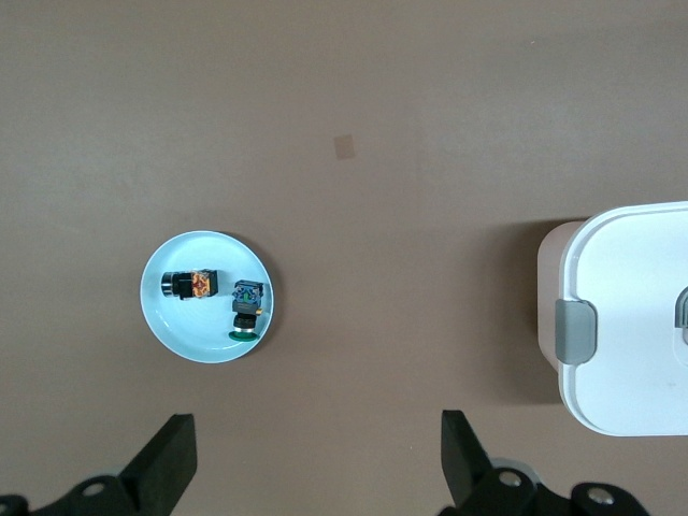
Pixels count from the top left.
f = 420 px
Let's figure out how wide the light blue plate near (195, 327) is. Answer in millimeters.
183 millimetres
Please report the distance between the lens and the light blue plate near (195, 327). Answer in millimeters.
587 millimetres
